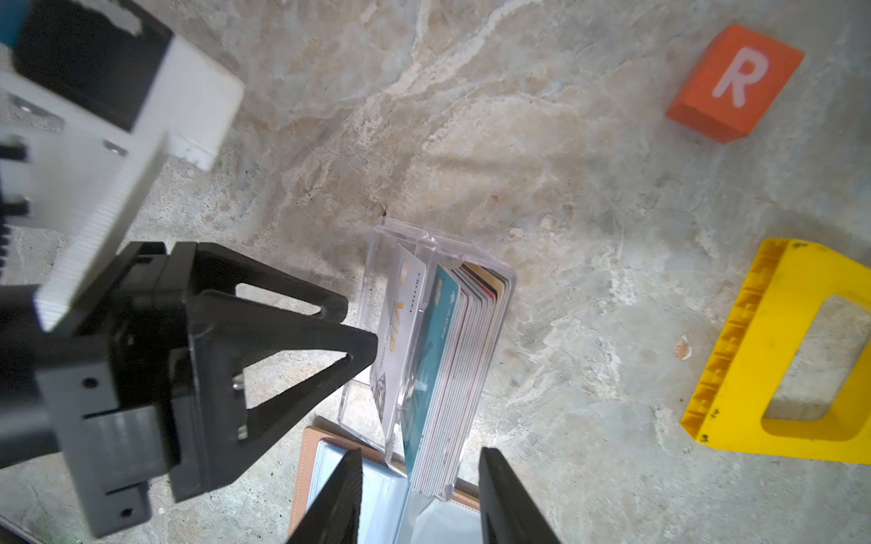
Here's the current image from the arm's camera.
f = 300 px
**Question:** Would a leftward swipe starting at the yellow plastic D-shaped block at pixel (724,399), as seen by the camera, head toward the teal credit card at pixel (446,289)?
[a] yes
[b] no
**Answer:** a

**Question:** If the image were mirrored left-to-right, which side would the teal credit card at pixel (446,289) be on relative to the yellow plastic D-shaped block at pixel (724,399), left or right?
[a] right
[b] left
**Answer:** a

**Question:** In top-left-origin pixel coordinates, is the y of the yellow plastic D-shaped block at pixel (724,399) minus the y of the teal credit card at pixel (446,289) negative or positive?
[a] positive
[b] negative
**Answer:** a

